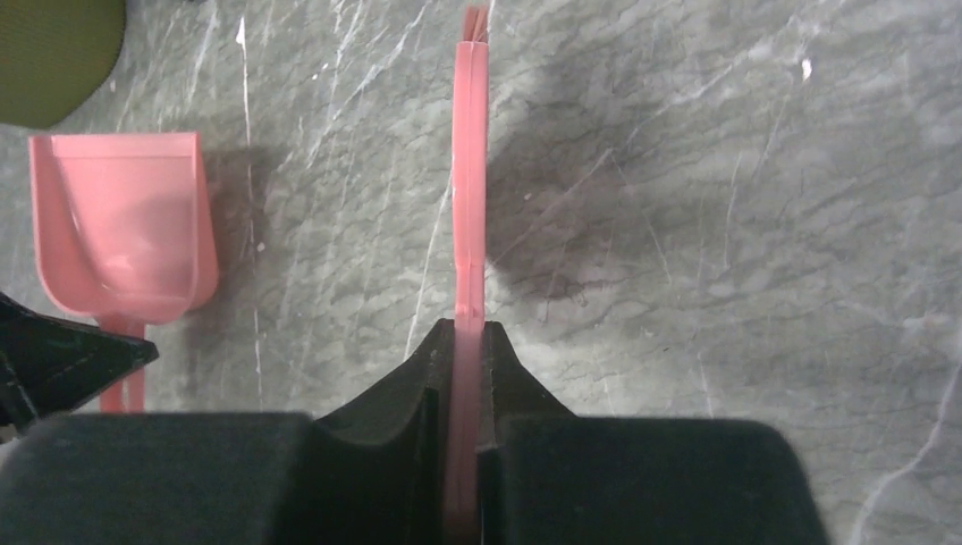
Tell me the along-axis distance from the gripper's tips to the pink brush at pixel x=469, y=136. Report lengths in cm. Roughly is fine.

4 cm

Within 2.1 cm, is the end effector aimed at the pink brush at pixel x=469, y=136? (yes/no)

no

